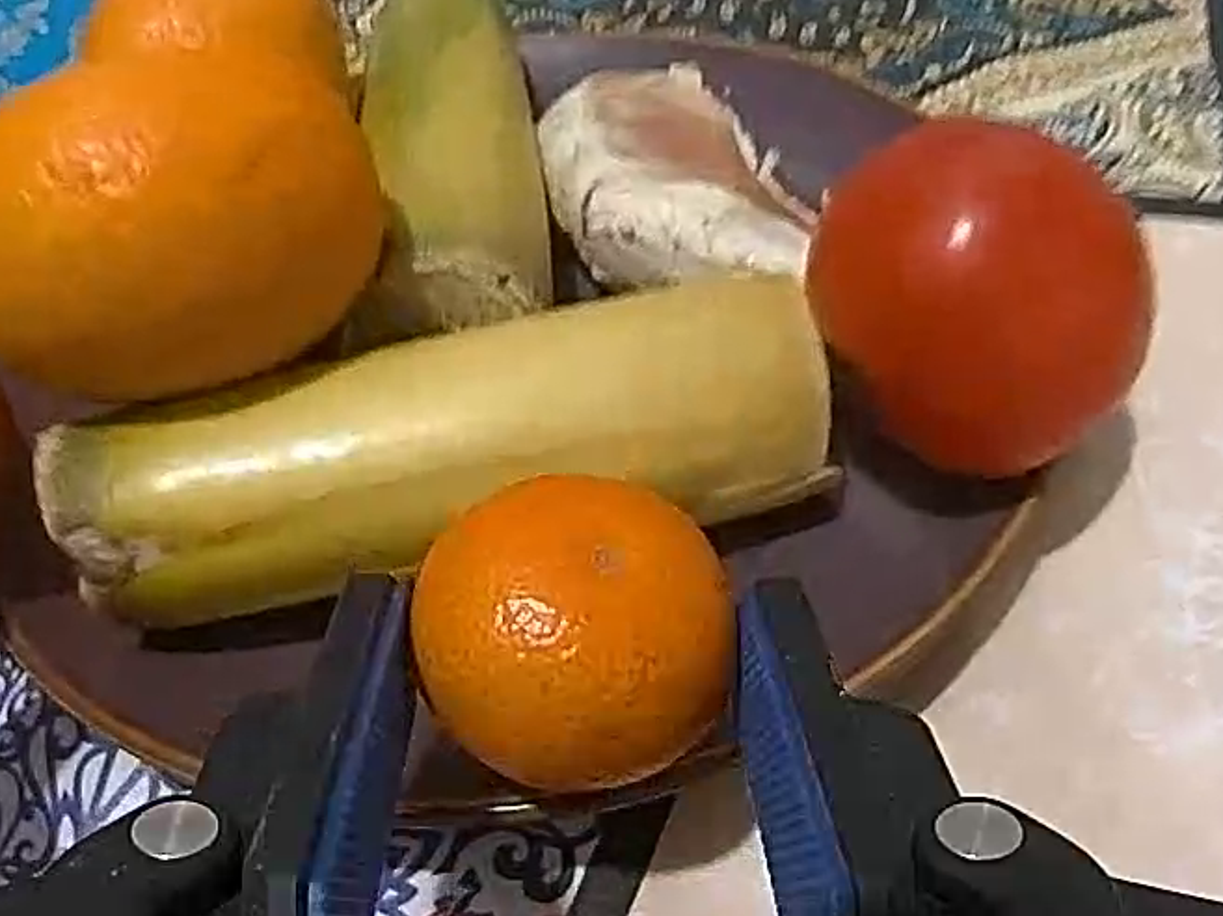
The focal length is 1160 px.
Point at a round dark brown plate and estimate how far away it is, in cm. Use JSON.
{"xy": [900, 544], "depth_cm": 15.1}
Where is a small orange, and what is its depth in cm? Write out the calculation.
Pixel: (570, 611)
Endpoints: (410, 633), (732, 633)
Size in pixels = 732 - 410 = 322 px
True size ~ 3.2 cm
Depth = focal length * true size / size in pixels = 1160 * 3.2 / 322 = 11.5 cm
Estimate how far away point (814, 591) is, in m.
0.150
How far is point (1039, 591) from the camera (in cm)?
15.6
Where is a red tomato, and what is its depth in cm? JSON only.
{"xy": [983, 283], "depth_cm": 13.4}
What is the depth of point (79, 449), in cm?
14.7
